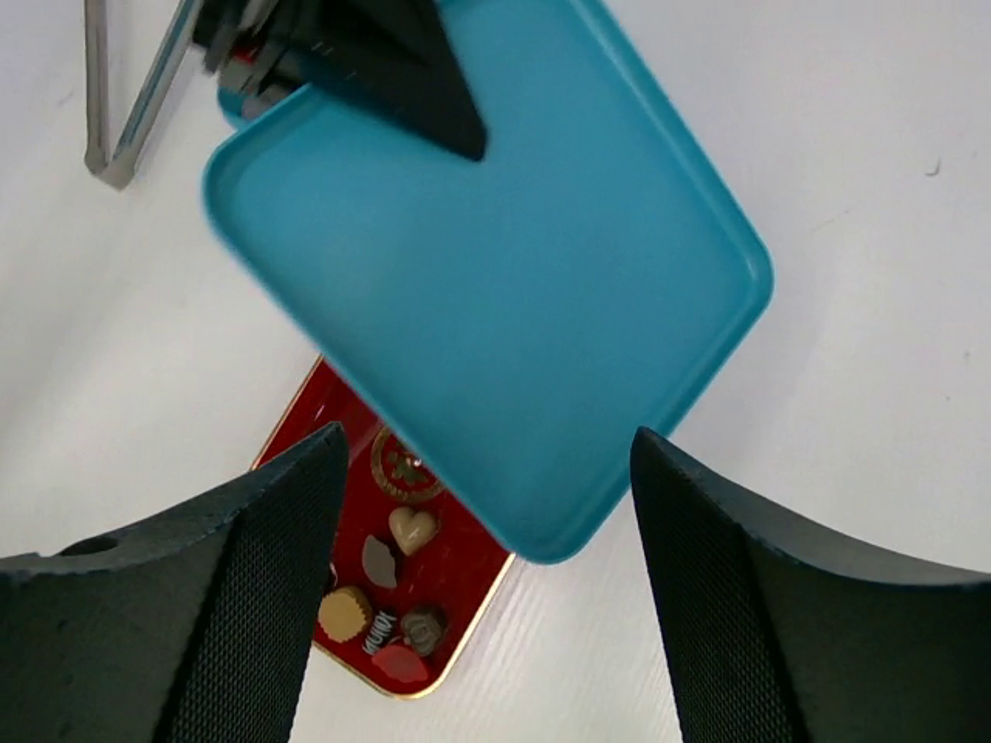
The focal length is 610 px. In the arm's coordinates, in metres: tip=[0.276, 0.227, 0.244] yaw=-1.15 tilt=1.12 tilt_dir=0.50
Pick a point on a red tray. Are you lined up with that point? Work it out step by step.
Red tray: pixel (456, 573)
Spot straight below the gripper: (529, 471)
Gap right in the picture: about -0.061 m
Gap up in the picture: about -0.049 m
Picture right, in the arm's axes = (cos(yaw), sin(yaw)) = (cos(-1.15), sin(-1.15)) = (0.408, -0.913)
Picture up, in the arm's axes = (-sin(yaw), cos(yaw)) = (0.913, 0.408)
Move = gap right * picture right + gap up * picture up = -0.061 * (0.408, -0.913) + (-0.049) * (0.913, 0.408) = (-0.070, 0.036) m
Target = tip + move = (0.276, 0.227) + (-0.070, 0.036) = (0.206, 0.263) m
Distance to move = sqrt((-0.070)^2 + 0.036^2) = 0.079 m
Lined up (within 0.02 m)? 0.079 >= 0.02, so no
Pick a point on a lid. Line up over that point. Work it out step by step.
Lid: pixel (534, 302)
Spot straight below the gripper: (529, 471)
Gap right in the picture: about 0.003 m
Gap up in the picture: about 0.068 m
Picture right, in the arm's axes = (cos(yaw), sin(yaw)) = (cos(-1.15), sin(-1.15)) = (0.408, -0.913)
Picture up, in the arm's axes = (-sin(yaw), cos(yaw)) = (0.913, 0.408)
Move = gap right * picture right + gap up * picture up = 0.003 * (0.408, -0.913) + 0.068 * (0.913, 0.408) = (0.063, 0.025) m
Target = tip + move = (0.276, 0.227) + (0.063, 0.025) = (0.339, 0.252) m
Distance to move = sqrt(0.063^2 + 0.025^2) = 0.068 m
Lined up to begin with (within 0.02 m)? 0.068 >= 0.02, so no
